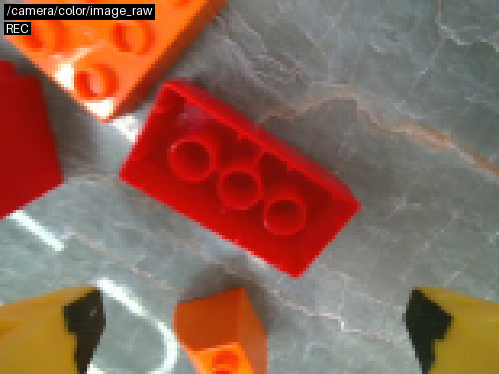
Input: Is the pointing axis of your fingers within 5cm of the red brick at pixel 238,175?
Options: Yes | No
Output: Yes
